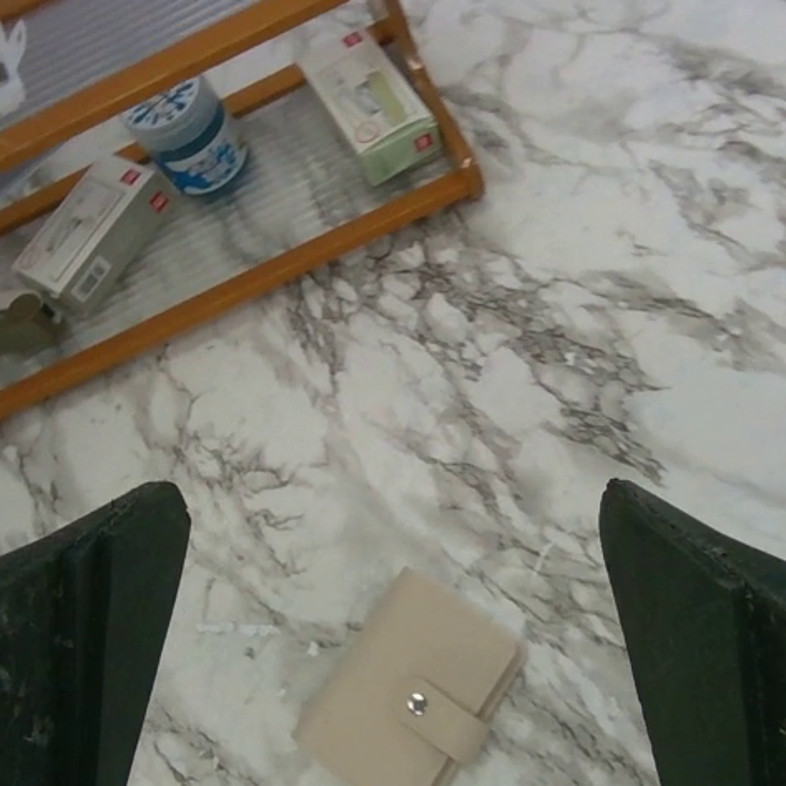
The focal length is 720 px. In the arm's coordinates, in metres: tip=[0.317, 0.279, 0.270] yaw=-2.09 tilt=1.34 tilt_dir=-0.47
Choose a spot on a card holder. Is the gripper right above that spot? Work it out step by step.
Card holder: pixel (393, 723)
Going straight down, the gripper lands at: (509, 650)
Gap right in the picture ≈ -0.059 m
Gap up in the picture ≈ -0.034 m
Picture right, in the arm's axes = (cos(yaw), sin(yaw)) = (cos(-2.09), sin(-2.09)) = (-0.496, -0.868)
Picture up, in the arm's axes = (-sin(yaw), cos(yaw)) = (0.868, -0.496)
Move = gap right × picture right + gap up × picture up = -0.059 × (-0.496, -0.868) + (-0.034) × (0.868, -0.496) = (0.000, 0.068) m
Goal = tip + move = (0.317, 0.279) + (0.000, 0.068) = (0.317, 0.347) m
Length of the move = √(0.000² + 0.068²) = 0.068 m
Lined up (within 0.02 m)? 0.068 ≥ 0.02, so no
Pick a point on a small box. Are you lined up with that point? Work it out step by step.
Small box: pixel (388, 125)
Going straight down, the gripper lands at: (509, 650)
Gap right in the picture ≈ -0.054 m
Gap up in the picture ≈ 0.320 m
Picture right, in the arm's axes = (cos(yaw), sin(yaw)) = (cos(-2.09), sin(-2.09)) = (-0.496, -0.868)
Picture up, in the arm's axes = (-sin(yaw), cos(yaw)) = (0.868, -0.496)
Move = gap right × picture right + gap up × picture up = -0.054 × (-0.496, -0.868) + 0.320 × (0.868, -0.496) = (0.305, -0.112) m
Goal = tip + move = (0.317, 0.279) + (0.305, -0.112) = (0.622, 0.167) m
Length of the move = √(0.305² + (-0.112)²) = 0.325 m
Lined up (within 0.02 m)? 0.325 ≥ 0.02, so no
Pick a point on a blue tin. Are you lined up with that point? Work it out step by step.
Blue tin: pixel (183, 125)
Going straight down, the gripper lands at: (509, 650)
Gap right in the picture ≈ -0.187 m
Gap up in the picture ≈ 0.326 m
Picture right, in the arm's axes = (cos(yaw), sin(yaw)) = (cos(-2.09), sin(-2.09)) = (-0.496, -0.868)
Picture up, in the arm's axes = (-sin(yaw), cos(yaw)) = (0.868, -0.496)
Move = gap right × picture right + gap up × picture up = -0.187 × (-0.496, -0.868) + 0.326 × (0.868, -0.496) = (0.376, 0.001) m
Goal = tip + move = (0.317, 0.279) + (0.376, 0.001) = (0.693, 0.280) m
Length of the move = √(0.376² + 0.001²) = 0.376 m
Lined up (within 0.02 m)? 0.376 ≥ 0.02, so no
